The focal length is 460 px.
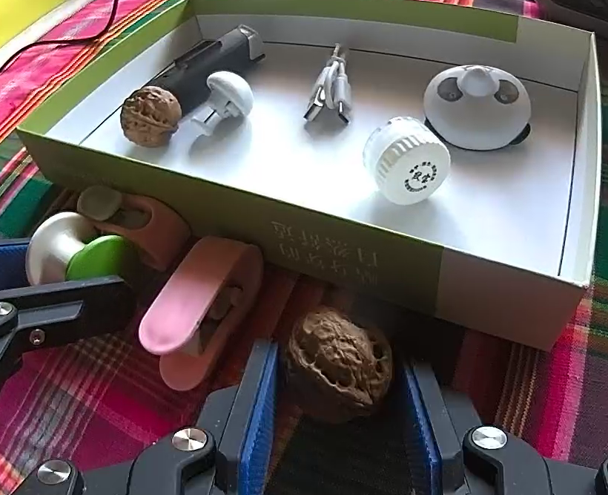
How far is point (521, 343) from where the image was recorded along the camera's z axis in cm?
12.1

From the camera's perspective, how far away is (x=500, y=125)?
164 millimetres

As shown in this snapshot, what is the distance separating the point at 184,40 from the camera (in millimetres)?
268

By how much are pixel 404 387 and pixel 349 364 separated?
0.014 meters

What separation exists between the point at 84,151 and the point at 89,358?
0.077m

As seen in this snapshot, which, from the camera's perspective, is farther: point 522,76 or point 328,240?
point 522,76

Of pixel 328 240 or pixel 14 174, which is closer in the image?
pixel 328 240

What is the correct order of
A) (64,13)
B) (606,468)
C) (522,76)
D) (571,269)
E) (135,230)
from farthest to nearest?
(64,13) → (522,76) → (135,230) → (571,269) → (606,468)

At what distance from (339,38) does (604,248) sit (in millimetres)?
175

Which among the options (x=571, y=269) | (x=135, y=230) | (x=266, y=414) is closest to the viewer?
(x=266, y=414)

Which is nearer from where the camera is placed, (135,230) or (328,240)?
(328,240)

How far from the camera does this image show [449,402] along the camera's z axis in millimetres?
91

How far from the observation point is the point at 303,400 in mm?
110

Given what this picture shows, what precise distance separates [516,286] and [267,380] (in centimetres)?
6.4

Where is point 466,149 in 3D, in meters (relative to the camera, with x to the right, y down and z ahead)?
(0.066, -0.040, 0.174)

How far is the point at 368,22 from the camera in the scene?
219 millimetres

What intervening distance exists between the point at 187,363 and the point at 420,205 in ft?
0.315

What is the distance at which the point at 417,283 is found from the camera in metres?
0.122

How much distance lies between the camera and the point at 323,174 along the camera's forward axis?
0.179 metres

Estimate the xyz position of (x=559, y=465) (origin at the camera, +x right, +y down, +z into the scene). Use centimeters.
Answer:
(4.8, 4.2, 7.0)

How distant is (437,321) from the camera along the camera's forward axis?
0.134 m

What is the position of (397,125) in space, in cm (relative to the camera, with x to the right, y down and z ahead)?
(3.1, -4.2, 14.9)
